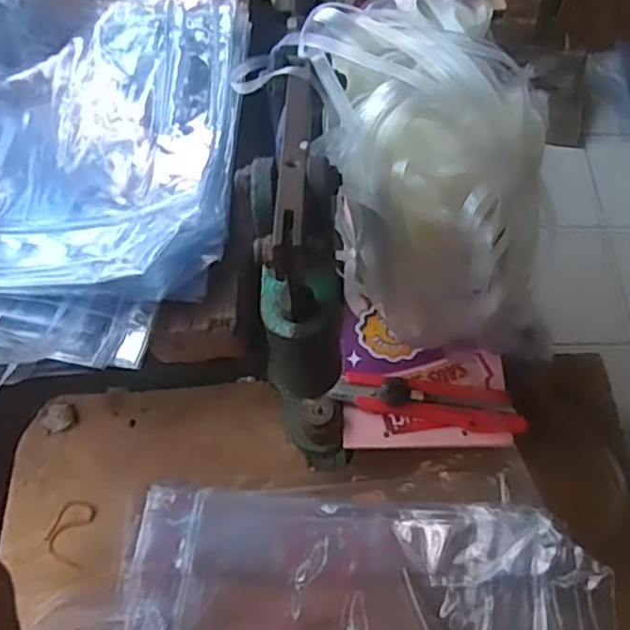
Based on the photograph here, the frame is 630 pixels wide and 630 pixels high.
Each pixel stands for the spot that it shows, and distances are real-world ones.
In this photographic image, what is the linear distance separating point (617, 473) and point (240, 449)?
302mm

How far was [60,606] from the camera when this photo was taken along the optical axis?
0.457 meters

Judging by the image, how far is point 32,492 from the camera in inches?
19.85

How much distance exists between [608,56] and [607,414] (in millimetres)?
1515

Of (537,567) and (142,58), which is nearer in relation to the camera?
(537,567)

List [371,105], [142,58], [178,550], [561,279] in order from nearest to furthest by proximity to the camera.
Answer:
[371,105] < [178,550] < [142,58] < [561,279]

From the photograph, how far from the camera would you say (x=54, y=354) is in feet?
1.478

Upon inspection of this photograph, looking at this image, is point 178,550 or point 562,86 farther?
point 562,86

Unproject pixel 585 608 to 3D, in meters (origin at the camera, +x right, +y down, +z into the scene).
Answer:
(0.189, 0.205, 0.439)

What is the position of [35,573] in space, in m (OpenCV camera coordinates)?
(-0.190, 0.177, 0.476)

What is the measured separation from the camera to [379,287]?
1.365ft

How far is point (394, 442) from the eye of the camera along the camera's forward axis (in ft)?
1.547

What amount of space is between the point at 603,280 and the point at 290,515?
121.9 centimetres

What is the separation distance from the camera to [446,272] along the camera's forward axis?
40.7 centimetres

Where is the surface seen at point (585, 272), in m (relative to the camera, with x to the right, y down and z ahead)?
(0.650, -0.101, 1.480)

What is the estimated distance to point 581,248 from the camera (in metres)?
1.480

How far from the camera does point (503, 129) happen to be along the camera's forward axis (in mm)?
363

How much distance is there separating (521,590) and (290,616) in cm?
15.9

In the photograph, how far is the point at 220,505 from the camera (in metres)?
0.479

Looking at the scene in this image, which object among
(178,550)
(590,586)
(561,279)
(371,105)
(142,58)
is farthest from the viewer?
(561,279)

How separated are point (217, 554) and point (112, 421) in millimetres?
138

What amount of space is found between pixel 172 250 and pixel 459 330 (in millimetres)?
210
